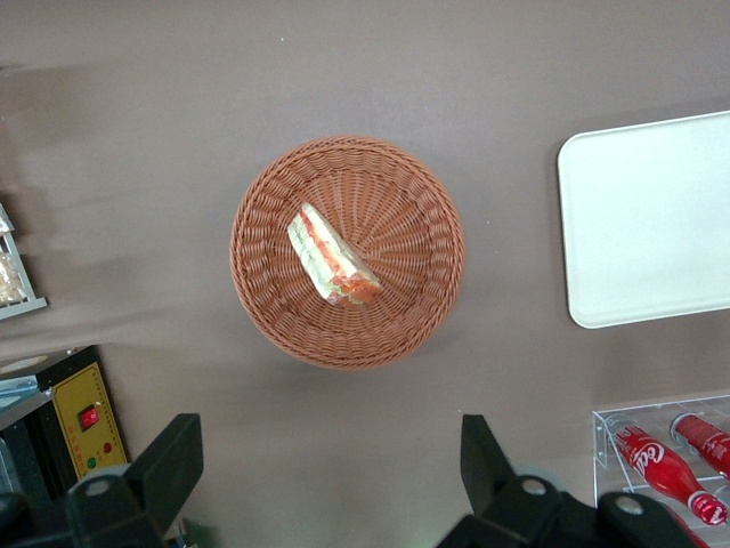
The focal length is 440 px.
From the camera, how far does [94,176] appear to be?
0.584m

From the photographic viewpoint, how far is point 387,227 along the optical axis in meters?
0.586

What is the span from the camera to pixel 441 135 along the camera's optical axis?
57.8cm

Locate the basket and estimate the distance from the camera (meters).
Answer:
[262, 284], 0.580 meters

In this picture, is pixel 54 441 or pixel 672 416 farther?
pixel 672 416

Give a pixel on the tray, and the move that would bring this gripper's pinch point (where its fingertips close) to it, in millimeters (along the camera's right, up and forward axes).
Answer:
(649, 217), offset (393, 137, 432)

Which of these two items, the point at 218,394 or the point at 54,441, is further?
the point at 218,394

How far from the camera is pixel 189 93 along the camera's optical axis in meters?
0.567

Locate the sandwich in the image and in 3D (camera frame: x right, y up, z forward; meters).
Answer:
[330, 258], at (-0.042, 0.024, 0.494)

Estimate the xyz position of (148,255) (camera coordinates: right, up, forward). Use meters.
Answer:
(-0.300, 0.034, 0.602)

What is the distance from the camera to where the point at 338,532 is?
674 millimetres

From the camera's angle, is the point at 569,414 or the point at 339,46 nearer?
the point at 339,46

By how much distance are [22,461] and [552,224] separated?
707 mm

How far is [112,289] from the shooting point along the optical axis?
610 millimetres

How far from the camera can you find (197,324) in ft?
2.030

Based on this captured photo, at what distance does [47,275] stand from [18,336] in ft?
0.326

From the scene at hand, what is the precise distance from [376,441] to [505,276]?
0.991ft

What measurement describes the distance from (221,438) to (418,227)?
0.417 metres

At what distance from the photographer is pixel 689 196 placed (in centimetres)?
59.1

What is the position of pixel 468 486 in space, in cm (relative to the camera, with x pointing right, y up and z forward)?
(3.1, -6.4, 13.6)
